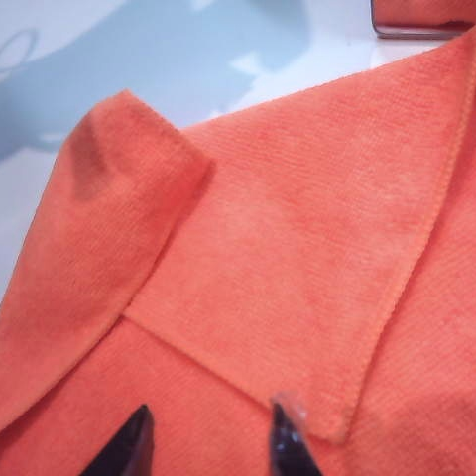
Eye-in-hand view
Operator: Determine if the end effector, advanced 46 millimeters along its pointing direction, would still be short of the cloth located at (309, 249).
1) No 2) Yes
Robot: 2
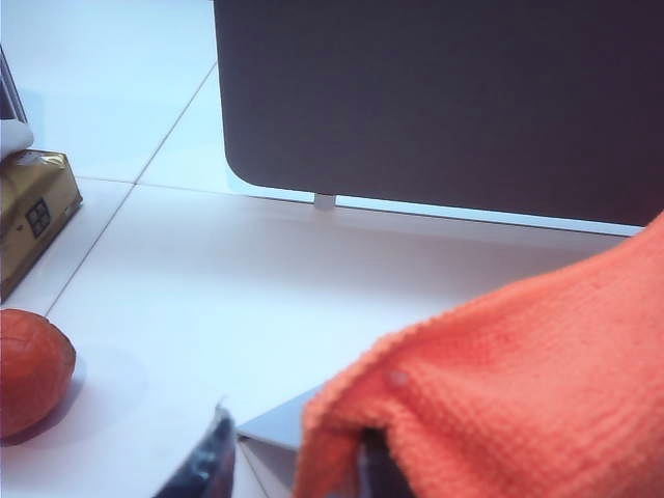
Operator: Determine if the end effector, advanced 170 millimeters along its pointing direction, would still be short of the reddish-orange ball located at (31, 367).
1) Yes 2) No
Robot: 2
